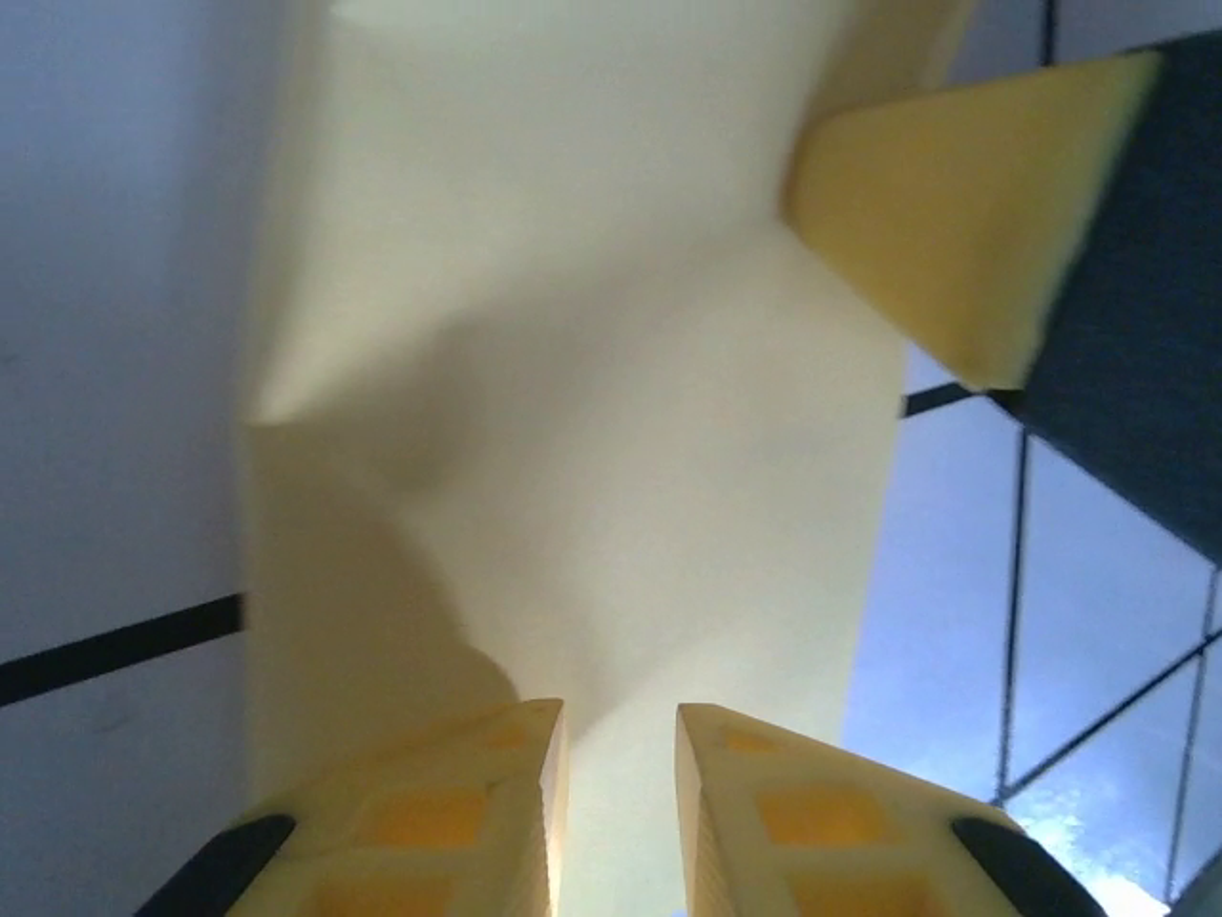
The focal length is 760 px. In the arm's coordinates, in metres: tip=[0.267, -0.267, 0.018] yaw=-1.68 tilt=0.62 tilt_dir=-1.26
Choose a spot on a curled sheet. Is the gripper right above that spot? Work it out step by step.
Curled sheet: at (569, 415)
Spot straight below the gripper: (576, 701)
Error right in the picture ≈ -0.001 m
Error up in the picture ≈ 0.039 m
Picture right, in the arm's axes = (cos(yaw), sin(yaw)) = (cos(-1.68), sin(-1.68)) = (-0.109, -0.994)
Picture up, in the arm's axes = (-sin(yaw), cos(yaw)) = (0.994, -0.109)
Move = error right · picture right + error up · picture up = -0.001 · (-0.109, -0.994) + 0.039 · (0.994, -0.109) = (0.039, -0.003) m
Goal = tip + move = (0.267, -0.267) + (0.039, -0.003) = (0.306, -0.270) m
Length of the move = √(0.039² + (-0.003)²) = 0.039 m
Lined up (within 0.02 m)? 0.039 ≥ 0.02, so no
